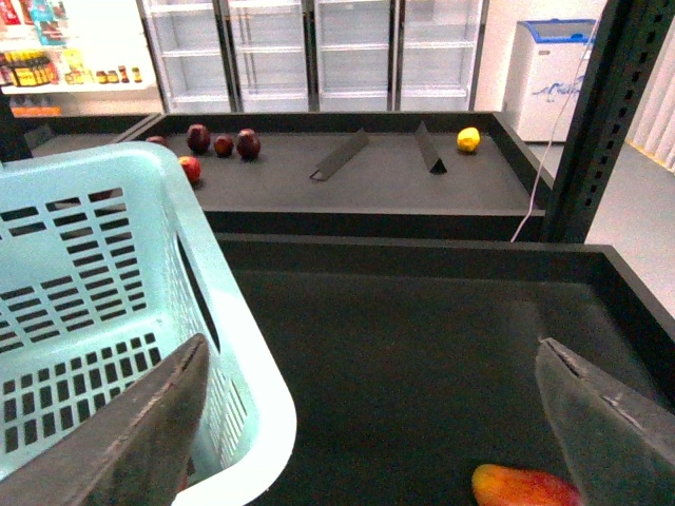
Can you see the basket? Write 1 for yes and 0 for no.
1
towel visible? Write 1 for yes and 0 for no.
0
Compute the depth of the yellow fruit near <467, 138> in camera coordinates. Say it as you would aloud.
One hundred thirty-two centimetres.
